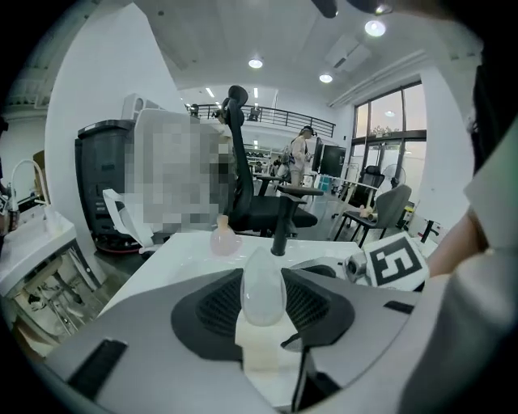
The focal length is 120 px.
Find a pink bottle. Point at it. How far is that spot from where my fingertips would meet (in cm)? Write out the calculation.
Where the fingertips would meet: at (270, 265), depth ≈ 11.0 cm
Pink bottle: at (225, 238), depth ≈ 32.9 cm
Ahead = object depth - fingertip depth = 32.9 - 11.0 = 21.9 cm
Right of the fingertips ≈ -10.9 cm
Down from the fingertips ≈ 2.8 cm
Distance = sqrt(ahead^2 + right^2 + down^2) = sqrt(21.9^2 + (-10.9)^2 + 2.8^2) = 24.6 cm
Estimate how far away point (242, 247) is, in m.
0.37
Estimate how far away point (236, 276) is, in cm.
9.4
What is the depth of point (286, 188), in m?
0.56
